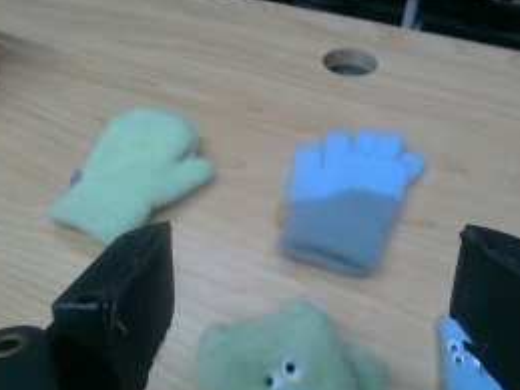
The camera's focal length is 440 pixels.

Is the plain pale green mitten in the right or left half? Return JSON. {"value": "left"}
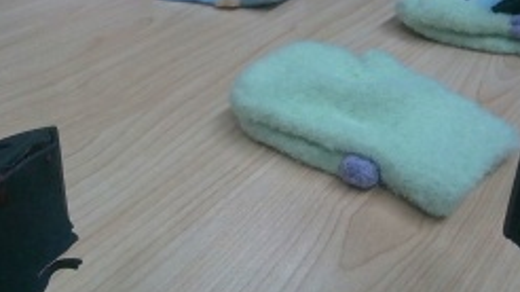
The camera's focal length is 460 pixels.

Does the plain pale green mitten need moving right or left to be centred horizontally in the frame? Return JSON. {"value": "left"}
